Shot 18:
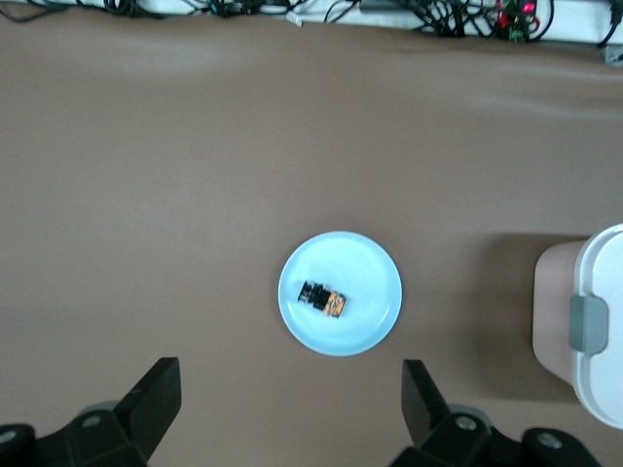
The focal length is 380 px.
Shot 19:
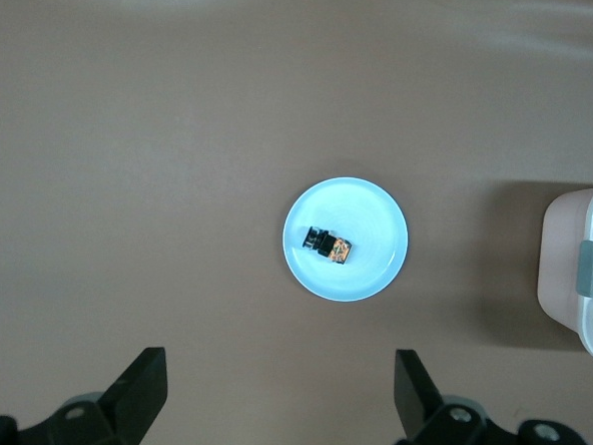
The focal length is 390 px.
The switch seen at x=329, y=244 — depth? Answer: 56.5 cm
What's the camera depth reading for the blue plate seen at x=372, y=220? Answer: 58.8 cm
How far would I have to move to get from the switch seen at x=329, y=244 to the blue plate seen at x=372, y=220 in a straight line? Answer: 7.9 cm
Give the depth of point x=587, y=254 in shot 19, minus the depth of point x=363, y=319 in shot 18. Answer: -14.4 cm
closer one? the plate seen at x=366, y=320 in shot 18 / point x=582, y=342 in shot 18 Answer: point x=582, y=342 in shot 18
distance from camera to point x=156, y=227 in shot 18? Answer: 58.9 cm
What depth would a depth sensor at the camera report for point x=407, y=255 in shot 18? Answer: 58.6 cm
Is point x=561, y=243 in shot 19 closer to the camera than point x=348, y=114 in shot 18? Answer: yes
